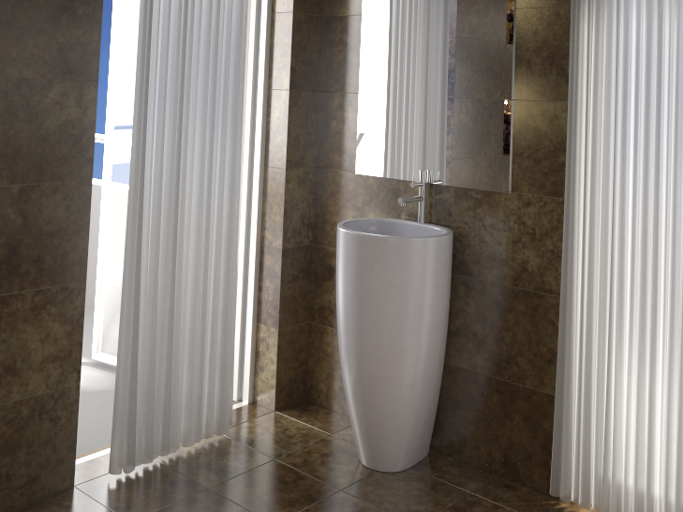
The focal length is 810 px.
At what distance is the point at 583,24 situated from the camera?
289 centimetres

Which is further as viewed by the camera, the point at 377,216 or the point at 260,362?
the point at 260,362

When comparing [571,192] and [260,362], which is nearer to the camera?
[571,192]

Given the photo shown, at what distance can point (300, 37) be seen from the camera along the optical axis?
3.61 metres

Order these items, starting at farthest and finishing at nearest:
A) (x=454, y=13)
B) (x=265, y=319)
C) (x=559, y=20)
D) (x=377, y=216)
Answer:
(x=265, y=319) > (x=377, y=216) > (x=454, y=13) > (x=559, y=20)

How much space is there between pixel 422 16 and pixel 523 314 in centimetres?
126

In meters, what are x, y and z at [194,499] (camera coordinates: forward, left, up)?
(3.10, 0.51, -0.81)

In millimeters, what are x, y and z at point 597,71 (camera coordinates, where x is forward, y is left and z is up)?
(2855, -919, 646)

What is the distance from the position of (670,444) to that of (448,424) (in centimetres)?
90

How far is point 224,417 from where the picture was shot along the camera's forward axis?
355 centimetres

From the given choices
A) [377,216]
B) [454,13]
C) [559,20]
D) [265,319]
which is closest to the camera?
[559,20]

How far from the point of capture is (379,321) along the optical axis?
3163mm

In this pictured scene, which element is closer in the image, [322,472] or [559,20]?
[559,20]

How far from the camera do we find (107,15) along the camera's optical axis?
17354 millimetres

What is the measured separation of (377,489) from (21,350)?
1.36 metres

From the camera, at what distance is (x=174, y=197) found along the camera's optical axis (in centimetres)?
318

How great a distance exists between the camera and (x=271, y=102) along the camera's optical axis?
3699mm

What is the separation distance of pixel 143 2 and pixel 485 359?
6.26 feet

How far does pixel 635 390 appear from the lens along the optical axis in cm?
300

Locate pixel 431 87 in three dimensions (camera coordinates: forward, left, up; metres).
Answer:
(3.35, -0.38, 0.69)

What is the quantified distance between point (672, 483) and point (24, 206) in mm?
2321

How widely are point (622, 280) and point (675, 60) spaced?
30.7 inches

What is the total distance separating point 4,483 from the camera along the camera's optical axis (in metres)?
2.92
